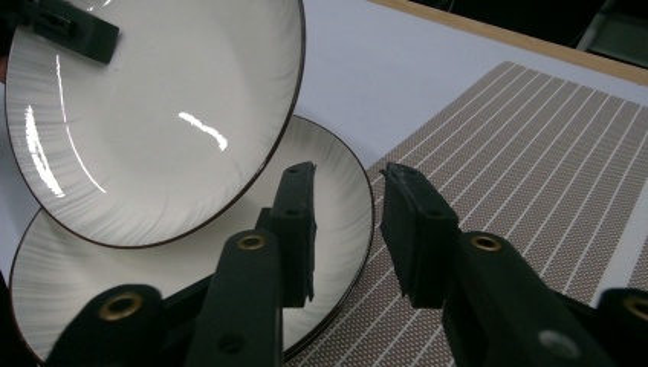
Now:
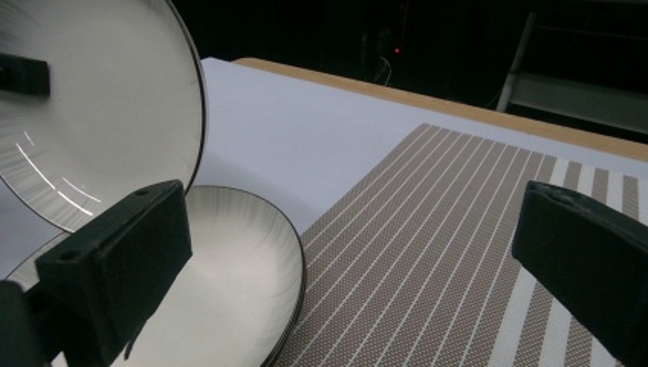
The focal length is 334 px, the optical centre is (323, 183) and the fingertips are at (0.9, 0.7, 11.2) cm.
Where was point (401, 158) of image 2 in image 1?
[478, 99]
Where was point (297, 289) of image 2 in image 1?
[364, 226]
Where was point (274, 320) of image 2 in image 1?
[340, 255]
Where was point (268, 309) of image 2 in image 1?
[331, 244]
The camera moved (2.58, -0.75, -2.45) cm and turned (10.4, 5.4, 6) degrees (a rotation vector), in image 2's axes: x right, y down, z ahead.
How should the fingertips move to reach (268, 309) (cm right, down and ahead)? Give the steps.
In image 1: (331, 244)
Lens distortion: small
Corrected for the turn = (331, 244) rotated by (-10.4, -5.4, -6) degrees = (309, 310)
Parallax in x = 309 - 268 = 41 px
Pixels from centre = 309 - 323 = -14 px
Depth = (focal length * move right - pixels from centre * move ahead) / parallax = (334 * 2.58 - (-14) * (-2.45)) / 41 = (861.72 - 34.3) / 41 = 827.42 / 41 = 20.2 cm
Right of the camera = (x - centre x) * depth / focal length = (268 - 323) * 20.2 / 334 = -3.3 cm
Down from the camera = (y - centre y) * depth / focal length = (309 - 183) * 20.2 / 334 = 7.6 cm
Offset = (right, down, depth) - fingertips = (-3.3, 7.6, 20.2) - (0.9, 0.7, 11.2) = (-4.2, 6.9, 9.0) cm
Would closing now pinch that exact spot? no
